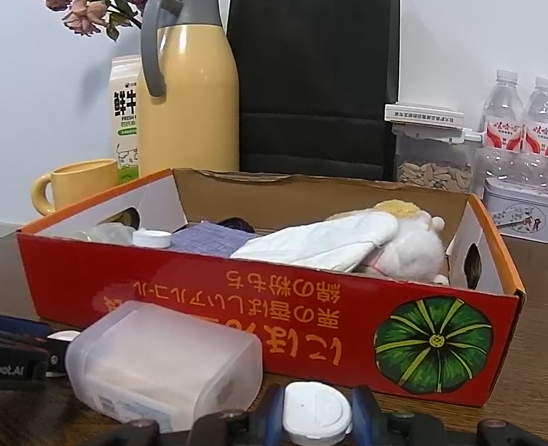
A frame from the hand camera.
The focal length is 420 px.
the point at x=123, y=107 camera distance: 61.6 centimeters.
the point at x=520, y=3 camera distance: 49.9 centimeters.
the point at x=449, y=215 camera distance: 37.7 centimeters.
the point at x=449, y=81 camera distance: 58.5 centimeters.
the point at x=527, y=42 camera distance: 51.4 centimeters.
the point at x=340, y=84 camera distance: 54.3 centimeters.
